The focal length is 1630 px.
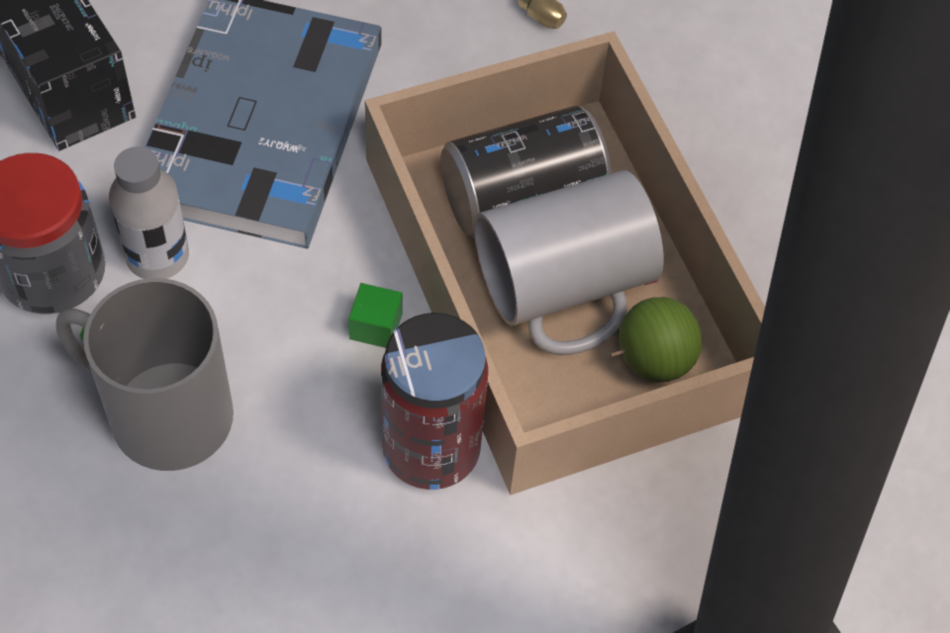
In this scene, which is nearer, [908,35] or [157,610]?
[908,35]

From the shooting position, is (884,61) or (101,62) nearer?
(884,61)

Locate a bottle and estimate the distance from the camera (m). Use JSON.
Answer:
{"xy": [147, 216], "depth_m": 1.129}

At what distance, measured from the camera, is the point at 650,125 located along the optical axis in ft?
3.94

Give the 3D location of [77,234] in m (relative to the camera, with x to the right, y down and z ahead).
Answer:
(-0.272, -0.056, 1.120)

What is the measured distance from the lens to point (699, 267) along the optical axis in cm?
119.4

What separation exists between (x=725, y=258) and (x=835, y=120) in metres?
0.59

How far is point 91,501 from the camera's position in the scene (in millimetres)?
1107

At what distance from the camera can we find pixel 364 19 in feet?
4.37

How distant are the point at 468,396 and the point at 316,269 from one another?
0.23 m

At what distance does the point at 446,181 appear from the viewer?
1219mm

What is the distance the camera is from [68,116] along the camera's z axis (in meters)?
1.23

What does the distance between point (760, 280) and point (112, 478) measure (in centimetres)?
49.2

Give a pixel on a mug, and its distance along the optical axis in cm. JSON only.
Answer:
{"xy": [569, 254], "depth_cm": 111.3}

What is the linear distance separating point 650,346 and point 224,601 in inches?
13.17

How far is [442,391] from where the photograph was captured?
1009 millimetres

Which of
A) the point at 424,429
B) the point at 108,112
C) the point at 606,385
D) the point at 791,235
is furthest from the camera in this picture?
the point at 108,112

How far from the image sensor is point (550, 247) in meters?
1.11

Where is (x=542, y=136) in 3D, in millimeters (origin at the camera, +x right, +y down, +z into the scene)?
(49, -130, 1183)
